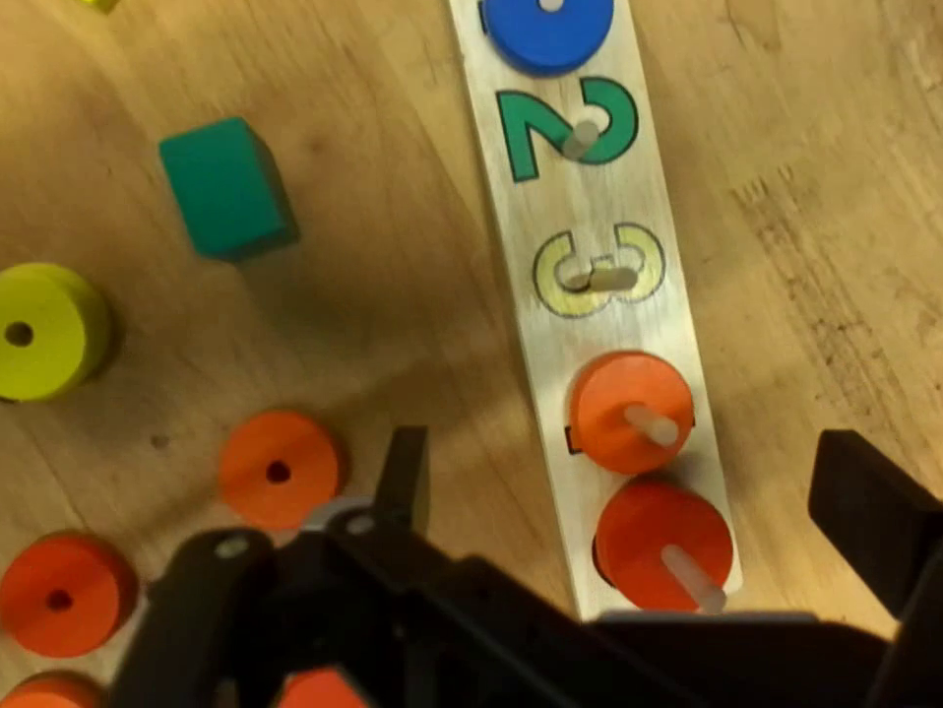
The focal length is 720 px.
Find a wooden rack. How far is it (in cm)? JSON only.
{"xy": [580, 209], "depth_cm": 22.0}
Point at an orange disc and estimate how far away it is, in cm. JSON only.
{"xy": [619, 418], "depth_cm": 21.7}
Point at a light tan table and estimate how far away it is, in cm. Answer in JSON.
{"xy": [407, 334], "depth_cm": 23.0}
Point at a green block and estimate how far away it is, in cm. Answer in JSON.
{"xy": [220, 187], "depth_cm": 19.0}
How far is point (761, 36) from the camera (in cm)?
23.3
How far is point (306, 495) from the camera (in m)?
0.221
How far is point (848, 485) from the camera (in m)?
0.146
